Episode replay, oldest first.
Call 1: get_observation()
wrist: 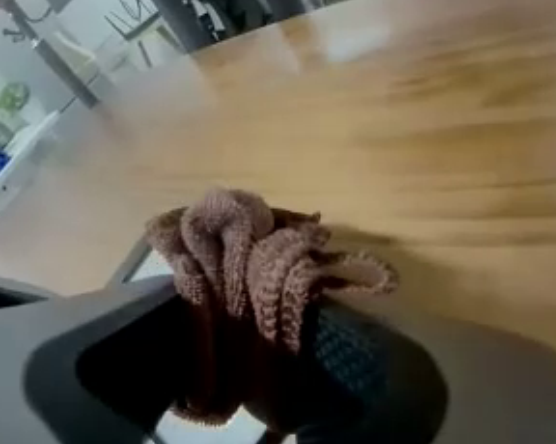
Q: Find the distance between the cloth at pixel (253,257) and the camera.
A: Approximately 0.088 meters
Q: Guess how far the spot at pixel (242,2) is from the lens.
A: Approximately 1.045 meters
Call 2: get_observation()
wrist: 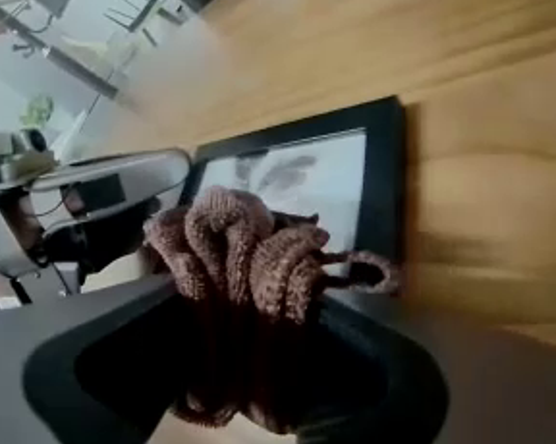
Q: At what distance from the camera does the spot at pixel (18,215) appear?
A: Approximately 0.142 meters
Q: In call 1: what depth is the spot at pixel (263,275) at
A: Approximately 0.085 meters
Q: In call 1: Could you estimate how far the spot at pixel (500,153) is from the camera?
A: Approximately 0.138 meters
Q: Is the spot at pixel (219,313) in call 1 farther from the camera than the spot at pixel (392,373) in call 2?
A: Yes
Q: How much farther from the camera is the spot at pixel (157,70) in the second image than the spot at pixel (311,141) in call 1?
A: 0.244 meters
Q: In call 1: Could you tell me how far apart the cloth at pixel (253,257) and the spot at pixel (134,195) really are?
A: Approximately 0.236 meters
